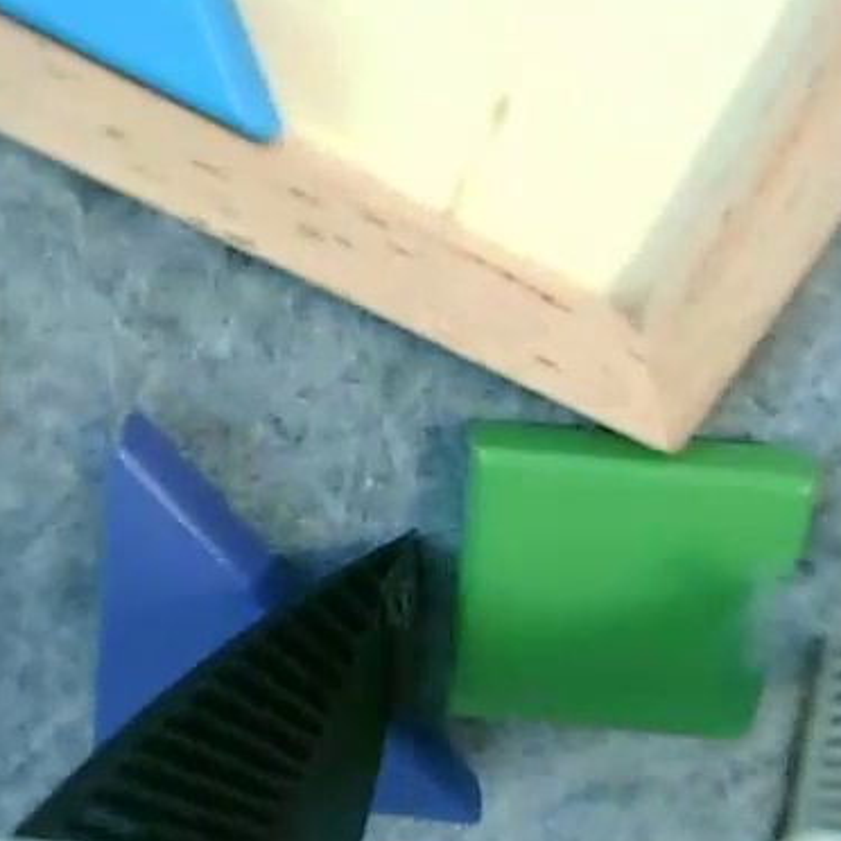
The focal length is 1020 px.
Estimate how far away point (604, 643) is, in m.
0.111
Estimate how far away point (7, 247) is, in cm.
10.5
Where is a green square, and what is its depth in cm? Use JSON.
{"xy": [618, 561], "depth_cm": 10.7}
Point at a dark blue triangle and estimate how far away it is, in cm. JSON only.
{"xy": [191, 577], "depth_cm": 11.2}
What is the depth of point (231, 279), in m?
0.105
